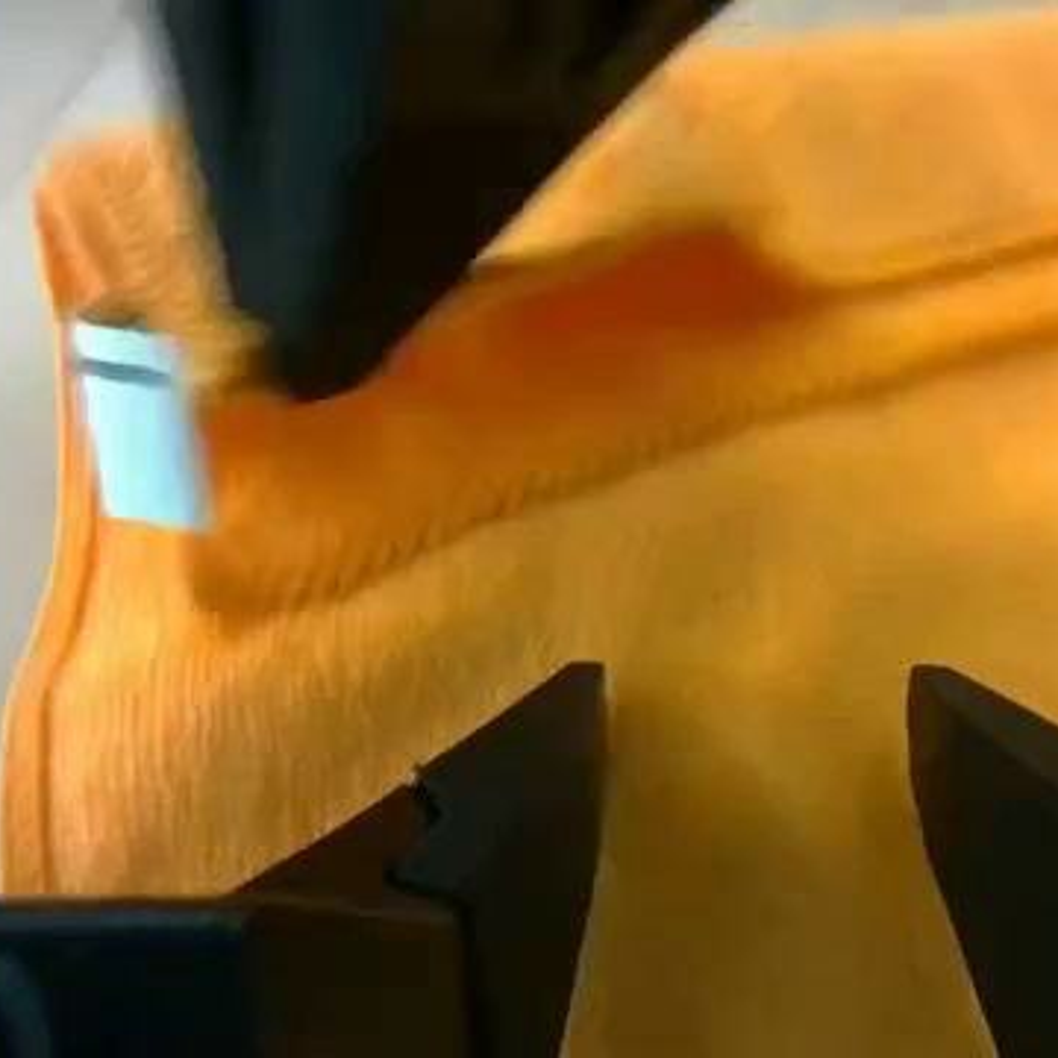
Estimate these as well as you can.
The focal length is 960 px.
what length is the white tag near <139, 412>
1.9 centimeters.

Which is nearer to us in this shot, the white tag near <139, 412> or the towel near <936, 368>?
The white tag.

